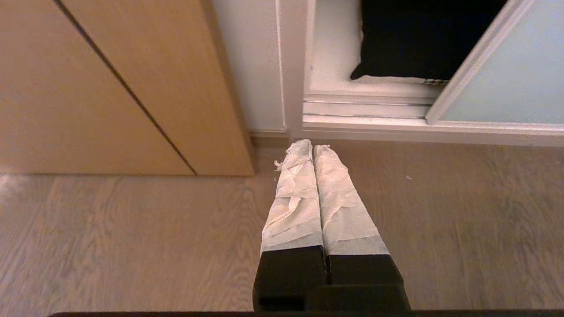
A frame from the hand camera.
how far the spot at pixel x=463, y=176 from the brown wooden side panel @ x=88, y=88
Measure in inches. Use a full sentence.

distance from the spot at pixel x=463, y=176 to the brown wooden side panel @ x=88, y=88 is roughly 33.4 in

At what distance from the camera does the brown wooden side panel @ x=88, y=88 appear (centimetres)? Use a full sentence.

From the viewpoint of this photo, the brown wooden side panel @ x=88, y=88 is 41.9 cm away.

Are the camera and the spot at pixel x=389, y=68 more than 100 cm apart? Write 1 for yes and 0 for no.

0

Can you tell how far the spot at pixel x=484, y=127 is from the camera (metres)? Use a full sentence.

The distance between the lens and the spot at pixel x=484, y=127 is 0.736 m.

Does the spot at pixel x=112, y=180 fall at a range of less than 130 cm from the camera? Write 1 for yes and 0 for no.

1

